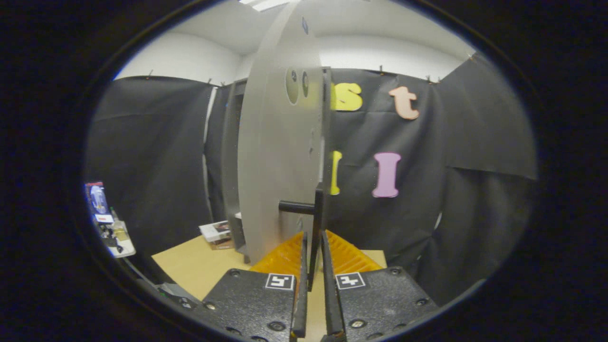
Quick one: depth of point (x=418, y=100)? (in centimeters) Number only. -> 72.1
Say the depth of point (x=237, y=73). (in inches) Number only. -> 52.2
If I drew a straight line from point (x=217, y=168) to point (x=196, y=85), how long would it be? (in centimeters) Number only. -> 98.0
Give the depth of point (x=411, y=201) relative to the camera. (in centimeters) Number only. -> 84.5
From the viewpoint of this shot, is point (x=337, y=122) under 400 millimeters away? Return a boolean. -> false
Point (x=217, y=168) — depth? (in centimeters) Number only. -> 111.3
